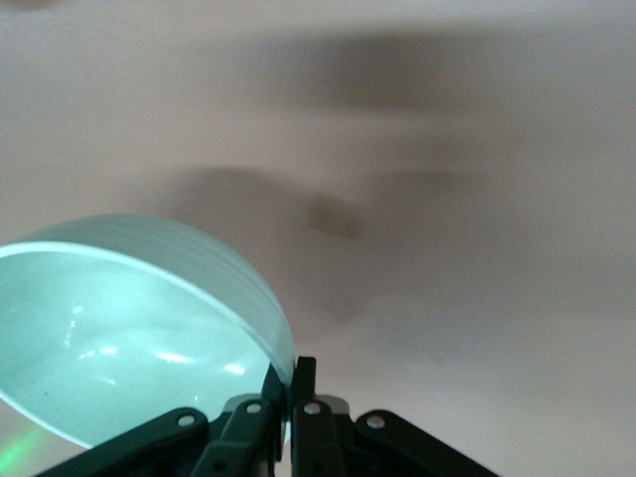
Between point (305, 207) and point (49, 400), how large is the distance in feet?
0.496

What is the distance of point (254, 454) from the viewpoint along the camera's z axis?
0.092 meters

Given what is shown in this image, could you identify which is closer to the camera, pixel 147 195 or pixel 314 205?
pixel 314 205

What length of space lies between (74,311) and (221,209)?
0.100m

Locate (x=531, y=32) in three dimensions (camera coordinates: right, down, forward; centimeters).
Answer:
(8.7, -8.6, 15.7)

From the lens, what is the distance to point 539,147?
178 mm

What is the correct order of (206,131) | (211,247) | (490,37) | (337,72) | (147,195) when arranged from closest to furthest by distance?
(211,247) < (490,37) < (337,72) < (206,131) < (147,195)

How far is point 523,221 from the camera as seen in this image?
0.644ft

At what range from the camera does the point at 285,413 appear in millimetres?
137

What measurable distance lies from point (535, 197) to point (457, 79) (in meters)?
0.070

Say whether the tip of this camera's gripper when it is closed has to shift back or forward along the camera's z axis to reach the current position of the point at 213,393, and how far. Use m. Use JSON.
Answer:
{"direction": "forward", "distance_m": 0.024}

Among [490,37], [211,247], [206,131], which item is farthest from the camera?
[206,131]

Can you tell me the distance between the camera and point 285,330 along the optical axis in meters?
0.145

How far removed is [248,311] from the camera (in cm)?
12.3

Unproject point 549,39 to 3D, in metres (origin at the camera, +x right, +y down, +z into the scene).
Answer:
(0.094, -0.083, 0.156)

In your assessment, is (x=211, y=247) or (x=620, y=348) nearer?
(x=211, y=247)

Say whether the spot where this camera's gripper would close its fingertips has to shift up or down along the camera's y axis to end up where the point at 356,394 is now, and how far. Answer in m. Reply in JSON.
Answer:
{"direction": "down", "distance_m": 0.059}

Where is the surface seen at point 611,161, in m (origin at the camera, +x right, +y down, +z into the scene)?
(0.132, -0.036, 0.173)

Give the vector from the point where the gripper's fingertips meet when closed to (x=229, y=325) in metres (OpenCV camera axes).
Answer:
(-0.034, -0.018, 0.024)

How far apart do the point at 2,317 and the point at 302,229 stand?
14.6 cm

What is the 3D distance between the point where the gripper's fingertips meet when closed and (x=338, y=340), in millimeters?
111

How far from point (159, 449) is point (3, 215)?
0.293m

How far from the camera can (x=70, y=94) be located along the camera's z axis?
22.7 centimetres

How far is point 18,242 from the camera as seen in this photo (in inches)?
4.54

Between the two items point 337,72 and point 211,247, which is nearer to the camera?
point 211,247

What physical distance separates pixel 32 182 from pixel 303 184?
7.96 inches

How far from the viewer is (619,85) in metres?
0.158
